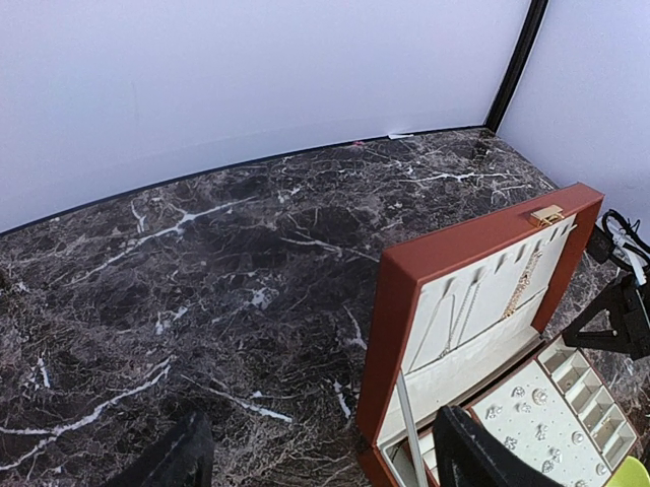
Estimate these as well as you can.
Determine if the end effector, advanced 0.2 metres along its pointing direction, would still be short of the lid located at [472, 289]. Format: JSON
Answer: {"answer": false}
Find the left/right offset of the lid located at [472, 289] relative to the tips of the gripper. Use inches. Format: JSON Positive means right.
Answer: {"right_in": 3.9}
